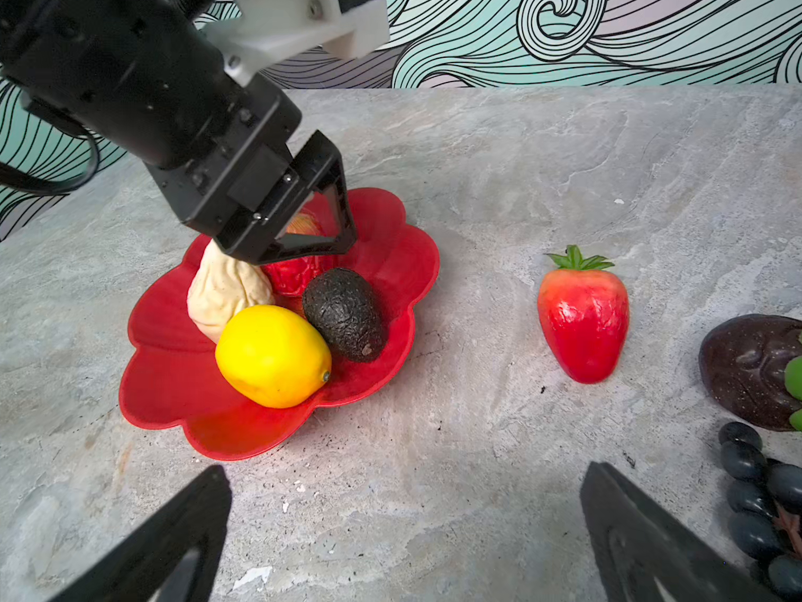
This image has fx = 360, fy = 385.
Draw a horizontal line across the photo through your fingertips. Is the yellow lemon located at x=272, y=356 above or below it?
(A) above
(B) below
(A)
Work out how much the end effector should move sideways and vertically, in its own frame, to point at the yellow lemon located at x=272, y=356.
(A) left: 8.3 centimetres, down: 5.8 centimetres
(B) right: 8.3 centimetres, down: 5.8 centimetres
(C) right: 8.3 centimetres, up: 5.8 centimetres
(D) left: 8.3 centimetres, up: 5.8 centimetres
(A)
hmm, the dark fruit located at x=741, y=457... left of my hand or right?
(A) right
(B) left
(A)
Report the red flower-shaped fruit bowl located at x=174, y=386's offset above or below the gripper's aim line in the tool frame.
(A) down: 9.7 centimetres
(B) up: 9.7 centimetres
(A)
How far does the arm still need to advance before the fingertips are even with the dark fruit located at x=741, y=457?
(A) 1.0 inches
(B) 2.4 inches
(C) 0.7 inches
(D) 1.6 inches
(B)
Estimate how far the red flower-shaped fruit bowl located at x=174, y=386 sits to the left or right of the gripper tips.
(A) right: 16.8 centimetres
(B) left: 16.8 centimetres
(B)
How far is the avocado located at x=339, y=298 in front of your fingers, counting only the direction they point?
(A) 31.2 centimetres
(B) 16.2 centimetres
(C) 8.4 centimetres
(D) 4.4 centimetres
(B)
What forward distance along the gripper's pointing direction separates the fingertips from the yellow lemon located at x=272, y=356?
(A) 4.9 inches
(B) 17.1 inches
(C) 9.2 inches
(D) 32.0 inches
(A)
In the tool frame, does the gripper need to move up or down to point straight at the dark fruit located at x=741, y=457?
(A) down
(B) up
(A)
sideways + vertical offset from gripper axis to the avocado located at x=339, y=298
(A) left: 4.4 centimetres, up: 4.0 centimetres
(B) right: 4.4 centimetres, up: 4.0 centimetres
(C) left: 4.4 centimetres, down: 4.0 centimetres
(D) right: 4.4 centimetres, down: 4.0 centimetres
(C)
